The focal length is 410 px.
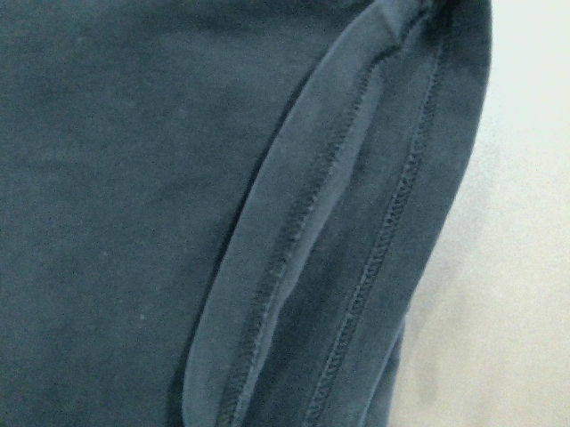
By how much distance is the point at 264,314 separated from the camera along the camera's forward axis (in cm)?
14.4

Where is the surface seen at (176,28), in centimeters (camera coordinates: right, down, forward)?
(-4.0, -6.7, 15.1)

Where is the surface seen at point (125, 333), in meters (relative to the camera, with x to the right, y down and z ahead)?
(-0.055, 0.041, 0.141)

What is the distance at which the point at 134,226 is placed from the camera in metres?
0.14

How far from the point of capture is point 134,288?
0.14m

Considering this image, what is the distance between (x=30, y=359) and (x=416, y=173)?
0.482 feet

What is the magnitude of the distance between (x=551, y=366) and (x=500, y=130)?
101 mm

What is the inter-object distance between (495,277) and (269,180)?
0.10 m

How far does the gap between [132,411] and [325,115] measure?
0.12 m

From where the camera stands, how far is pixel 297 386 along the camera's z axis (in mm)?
143

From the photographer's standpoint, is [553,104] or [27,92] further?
[553,104]

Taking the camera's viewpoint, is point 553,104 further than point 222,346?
Yes

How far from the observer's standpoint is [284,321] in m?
0.15

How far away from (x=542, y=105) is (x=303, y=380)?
152 mm

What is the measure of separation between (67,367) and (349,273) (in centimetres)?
10.1

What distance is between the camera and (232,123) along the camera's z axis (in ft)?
0.49

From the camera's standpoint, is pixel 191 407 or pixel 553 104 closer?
pixel 191 407

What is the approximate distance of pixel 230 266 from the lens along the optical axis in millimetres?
146

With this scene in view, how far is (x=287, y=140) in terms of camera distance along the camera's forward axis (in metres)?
0.15

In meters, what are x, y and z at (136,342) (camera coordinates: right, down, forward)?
(-0.051, 0.045, 0.141)

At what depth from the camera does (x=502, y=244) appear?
0.17 metres
